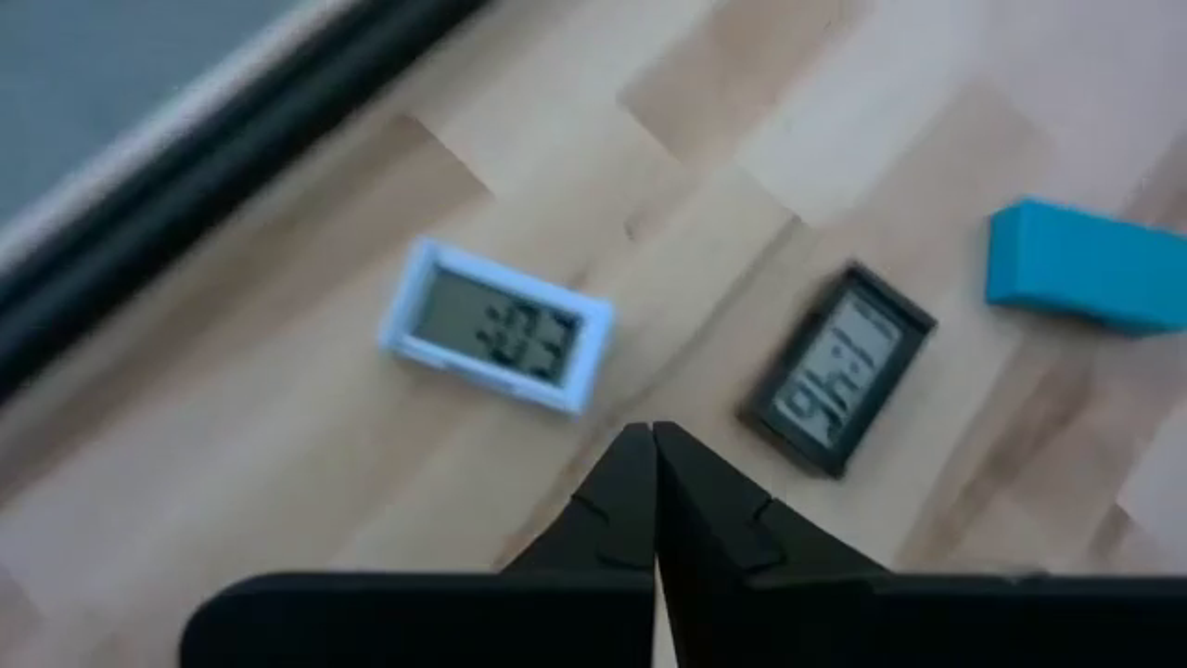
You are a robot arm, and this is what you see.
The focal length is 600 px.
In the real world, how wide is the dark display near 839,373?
1.4 inches.

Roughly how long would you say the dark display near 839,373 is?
2.5 inches.

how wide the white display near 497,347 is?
1.3 inches.

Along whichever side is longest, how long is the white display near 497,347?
2.4 inches.

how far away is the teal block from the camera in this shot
7.8 inches.

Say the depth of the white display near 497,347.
6.9 inches.

